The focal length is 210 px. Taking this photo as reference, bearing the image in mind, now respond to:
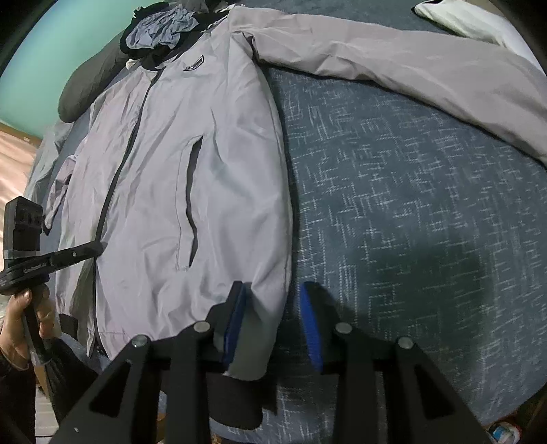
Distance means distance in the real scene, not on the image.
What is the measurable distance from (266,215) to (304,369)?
0.095m

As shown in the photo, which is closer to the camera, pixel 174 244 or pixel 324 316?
pixel 324 316

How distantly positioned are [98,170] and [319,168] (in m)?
0.403

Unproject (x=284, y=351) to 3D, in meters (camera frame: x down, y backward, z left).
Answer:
(0.069, -0.110, -0.008)

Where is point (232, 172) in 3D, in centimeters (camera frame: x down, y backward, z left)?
(-4.4, -14.5, 2.9)

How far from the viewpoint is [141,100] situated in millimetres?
291

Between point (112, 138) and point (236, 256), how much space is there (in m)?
0.402

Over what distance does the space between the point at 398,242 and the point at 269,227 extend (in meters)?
0.076

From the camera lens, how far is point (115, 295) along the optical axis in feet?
0.532

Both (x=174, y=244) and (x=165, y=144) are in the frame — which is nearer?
(x=174, y=244)

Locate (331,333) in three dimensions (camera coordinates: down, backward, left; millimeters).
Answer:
(41, -77, -24)

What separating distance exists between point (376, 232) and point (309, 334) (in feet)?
0.225

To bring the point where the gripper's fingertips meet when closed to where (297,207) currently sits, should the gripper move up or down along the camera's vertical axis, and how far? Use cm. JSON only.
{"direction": "up", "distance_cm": 5.4}

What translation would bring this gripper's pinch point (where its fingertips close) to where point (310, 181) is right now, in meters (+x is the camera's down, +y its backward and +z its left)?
(-0.072, -0.008, -0.025)

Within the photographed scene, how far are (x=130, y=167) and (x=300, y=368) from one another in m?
0.306

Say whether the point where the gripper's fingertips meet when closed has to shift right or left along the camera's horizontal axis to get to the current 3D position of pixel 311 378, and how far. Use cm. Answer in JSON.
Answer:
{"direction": "right", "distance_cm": 2.2}

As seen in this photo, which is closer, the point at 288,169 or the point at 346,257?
the point at 346,257

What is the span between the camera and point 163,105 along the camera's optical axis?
0.804ft

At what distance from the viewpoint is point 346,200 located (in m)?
0.124

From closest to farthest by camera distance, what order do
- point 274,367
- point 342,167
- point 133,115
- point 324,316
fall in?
point 324,316 → point 274,367 → point 342,167 → point 133,115

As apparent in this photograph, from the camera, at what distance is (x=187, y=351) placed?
0.211ft

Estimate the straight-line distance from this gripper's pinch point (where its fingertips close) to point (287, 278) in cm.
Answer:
1.8

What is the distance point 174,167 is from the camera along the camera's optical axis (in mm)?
185

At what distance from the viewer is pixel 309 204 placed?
13.3 cm

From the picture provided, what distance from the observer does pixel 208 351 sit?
0.070 m

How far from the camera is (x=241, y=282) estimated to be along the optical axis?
0.116 m

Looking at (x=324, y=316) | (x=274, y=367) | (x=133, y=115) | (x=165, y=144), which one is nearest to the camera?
(x=324, y=316)
